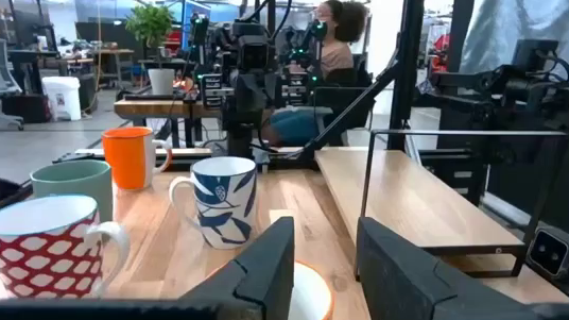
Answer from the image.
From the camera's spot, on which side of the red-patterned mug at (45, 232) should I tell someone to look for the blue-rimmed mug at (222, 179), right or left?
right

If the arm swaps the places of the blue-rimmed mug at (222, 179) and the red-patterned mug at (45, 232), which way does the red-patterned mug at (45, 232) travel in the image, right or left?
right

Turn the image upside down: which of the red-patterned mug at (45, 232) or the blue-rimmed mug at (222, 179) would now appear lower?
the blue-rimmed mug

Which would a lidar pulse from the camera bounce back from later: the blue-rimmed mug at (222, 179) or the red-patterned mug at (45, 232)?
the blue-rimmed mug

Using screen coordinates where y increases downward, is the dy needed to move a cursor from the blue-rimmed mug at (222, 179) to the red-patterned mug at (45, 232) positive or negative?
positive

